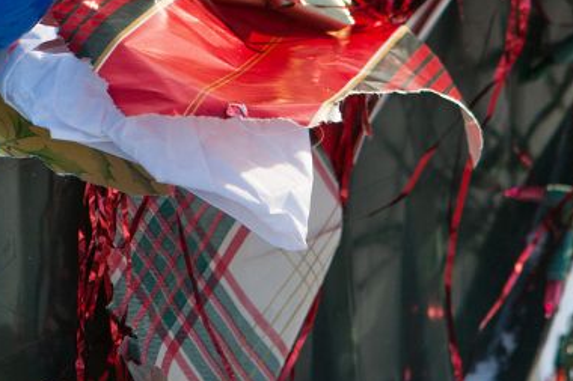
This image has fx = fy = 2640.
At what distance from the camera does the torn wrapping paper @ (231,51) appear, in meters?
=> I'd estimate 1.284 meters.
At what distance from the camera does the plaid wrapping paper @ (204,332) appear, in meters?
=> I'd estimate 1.338 meters.
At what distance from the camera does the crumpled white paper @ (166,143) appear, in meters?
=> I'd estimate 1.225 meters.
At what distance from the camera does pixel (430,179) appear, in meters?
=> I'd estimate 1.540 meters.
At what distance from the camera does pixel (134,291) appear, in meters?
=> I'd estimate 1.335 meters.
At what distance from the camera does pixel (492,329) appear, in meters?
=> I'd estimate 1.645 meters.
